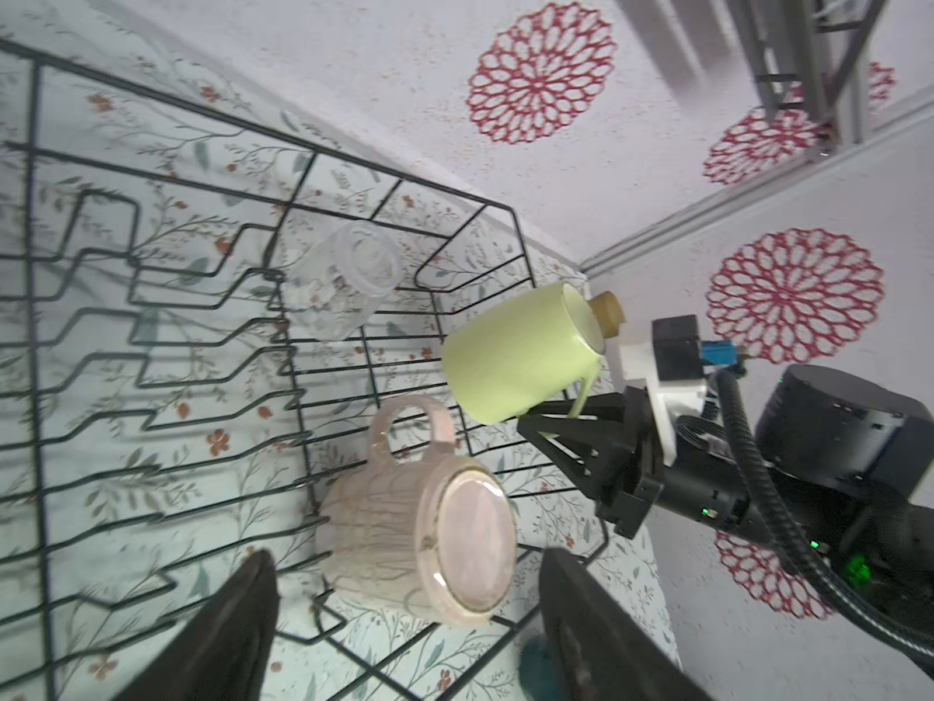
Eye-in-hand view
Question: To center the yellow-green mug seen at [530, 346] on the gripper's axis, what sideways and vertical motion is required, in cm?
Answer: 8.8 right and 4.0 down

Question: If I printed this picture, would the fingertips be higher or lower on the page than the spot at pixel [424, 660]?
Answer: higher

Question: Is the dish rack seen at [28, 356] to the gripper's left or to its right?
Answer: left

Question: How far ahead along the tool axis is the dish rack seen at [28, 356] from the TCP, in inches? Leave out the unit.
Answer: 5.8

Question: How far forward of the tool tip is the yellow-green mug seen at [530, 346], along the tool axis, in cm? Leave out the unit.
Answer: 19.3

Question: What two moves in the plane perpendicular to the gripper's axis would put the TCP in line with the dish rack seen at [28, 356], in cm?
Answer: 22.5 left and 2.1 down

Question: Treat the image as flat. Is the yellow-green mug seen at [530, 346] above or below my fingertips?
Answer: above

